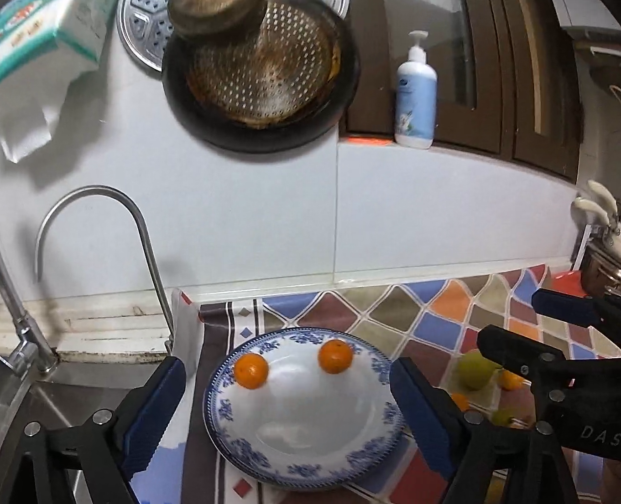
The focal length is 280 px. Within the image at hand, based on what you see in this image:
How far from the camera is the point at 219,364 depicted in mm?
301

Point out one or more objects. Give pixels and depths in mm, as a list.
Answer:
- curved steel tap (142,228): 240 mm
- green fruit (473,372): 265 mm

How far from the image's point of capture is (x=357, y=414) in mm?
254

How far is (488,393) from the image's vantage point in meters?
0.26

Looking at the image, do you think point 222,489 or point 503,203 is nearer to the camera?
point 222,489

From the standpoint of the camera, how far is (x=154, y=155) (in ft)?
0.98

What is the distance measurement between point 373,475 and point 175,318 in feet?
0.89

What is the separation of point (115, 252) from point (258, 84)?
0.978 feet

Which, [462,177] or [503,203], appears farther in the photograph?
[503,203]

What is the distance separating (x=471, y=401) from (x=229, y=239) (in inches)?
14.69

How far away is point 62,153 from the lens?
0.841ft

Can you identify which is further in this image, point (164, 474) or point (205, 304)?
point (205, 304)

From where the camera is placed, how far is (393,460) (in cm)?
20.3

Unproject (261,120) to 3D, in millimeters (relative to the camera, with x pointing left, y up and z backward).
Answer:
(49, 143, -275)

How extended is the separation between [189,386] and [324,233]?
0.27m

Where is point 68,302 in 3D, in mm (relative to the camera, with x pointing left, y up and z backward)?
(413, -74, -341)

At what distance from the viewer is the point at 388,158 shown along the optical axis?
1.176ft

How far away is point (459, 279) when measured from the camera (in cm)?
43.4
